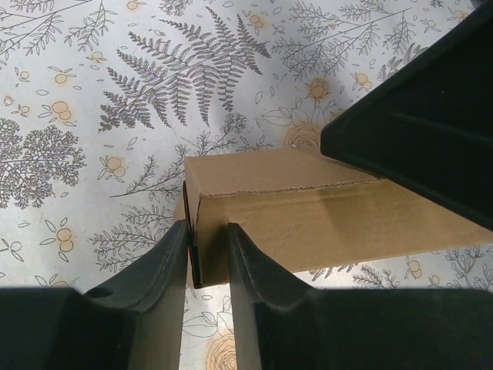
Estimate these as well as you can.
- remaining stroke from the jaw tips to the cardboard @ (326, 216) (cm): 0.8
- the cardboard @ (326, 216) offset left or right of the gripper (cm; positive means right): 5.5
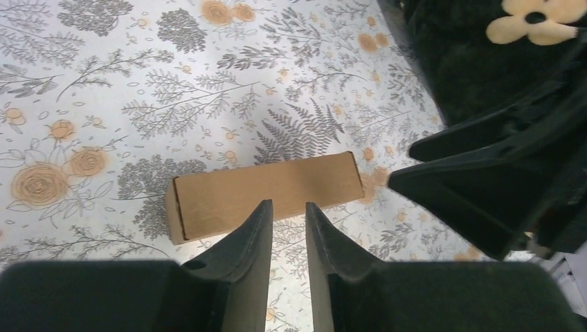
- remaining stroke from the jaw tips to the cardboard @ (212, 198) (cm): 5.3
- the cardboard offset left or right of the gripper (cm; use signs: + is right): -6.4
